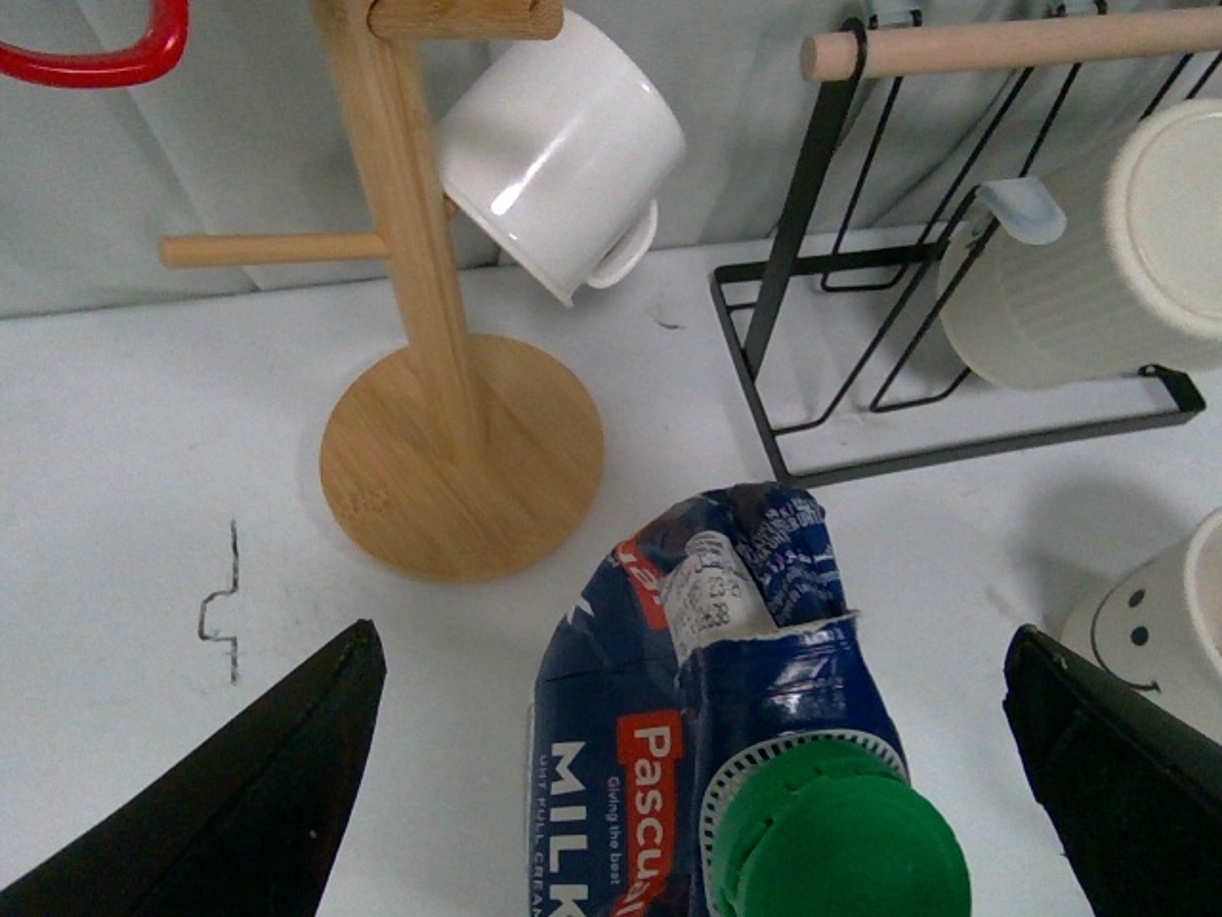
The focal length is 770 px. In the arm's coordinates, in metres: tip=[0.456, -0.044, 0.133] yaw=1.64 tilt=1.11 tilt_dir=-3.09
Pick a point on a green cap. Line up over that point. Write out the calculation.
Green cap: at (825, 835)
Going straight down, the gripper lands at: (658, 681)
Error right in the picture ~ 0.017 m
Error up in the picture ~ -0.025 m
Picture right, in the arm's axes = (cos(yaw), sin(yaw)) = (cos(1.64), sin(1.64)) = (-0.069, 0.998)
Picture up, in the arm's axes = (-sin(yaw), cos(yaw)) = (-0.998, -0.069)
Move = error right * picture right + error up * picture up = 0.017 * (-0.069, 0.998) + (-0.025) * (-0.998, -0.069) = (0.024, 0.019) m
Target = tip + move = (0.456, -0.044) + (0.024, 0.019) = (0.480, -0.025) m
Distance to move = sqrt(0.024**2 + 0.019**2) = 0.031 m
Lined up before the move (within 0.02 m)? 0.031 >= 0.02, so no
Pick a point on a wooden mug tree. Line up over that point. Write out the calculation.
Wooden mug tree: at (461, 463)
Going straight down, the gripper lands at: (658, 681)
Error right in the picture ~ -0.064 m
Error up in the picture ~ 0.148 m
Picture right, in the arm's axes = (cos(yaw), sin(yaw)) = (cos(1.64), sin(1.64)) = (-0.069, 0.998)
Picture up, in the arm's axes = (-sin(yaw), cos(yaw)) = (-0.998, -0.069)
Move = error right * picture right + error up * picture up = -0.064 * (-0.069, 0.998) + 0.148 * (-0.998, -0.069) = (-0.143, -0.074) m
Target = tip + move = (0.456, -0.044) + (-0.143, -0.074) = (0.313, -0.118) m
Distance to move = sqrt((-0.143)**2 + (-0.074)**2) = 0.161 m
Lined up before the move (within 0.02 m)? 0.161 >= 0.02, so no
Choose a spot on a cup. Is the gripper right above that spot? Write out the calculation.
Cup: at (558, 151)
Going straight down, the gripper lands at: (658, 681)
Error right in the picture ~ -0.024 m
Error up in the picture ~ 0.166 m
Picture right, in the arm's axes = (cos(yaw), sin(yaw)) = (cos(1.64), sin(1.64)) = (-0.069, 0.998)
Picture up, in the arm's axes = (-sin(yaw), cos(yaw)) = (-0.998, -0.069)
Move = error right * picture right + error up * picture up = -0.024 * (-0.069, 0.998) + 0.166 * (-0.998, -0.069) = (-0.164, -0.035) m
Target = tip + move = (0.456, -0.044) + (-0.164, -0.035) = (0.292, -0.079) m
Distance to move = sqrt((-0.164)**2 + (-0.035)**2) = 0.168 m
Lined up (within 0.02 m)? 0.168 >= 0.02, so no
